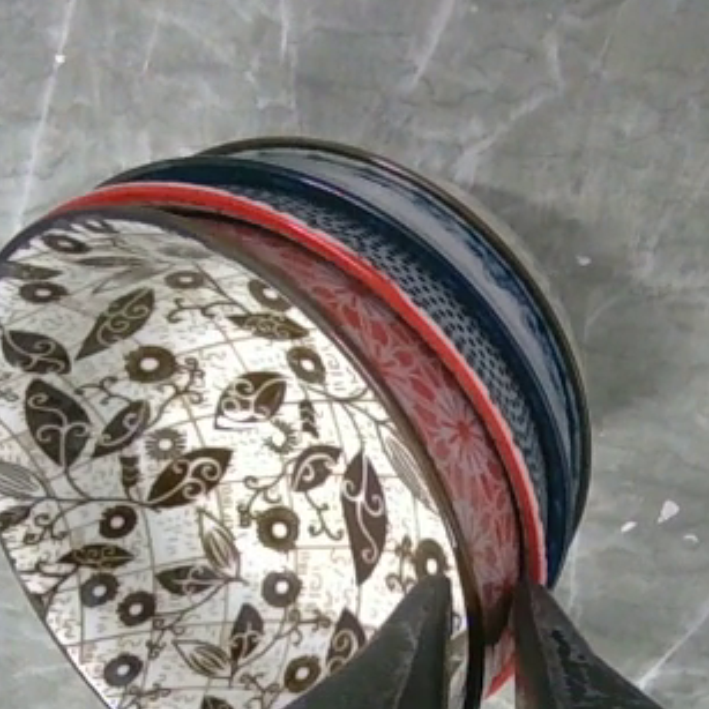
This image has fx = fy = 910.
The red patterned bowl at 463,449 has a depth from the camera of 13.3 cm.
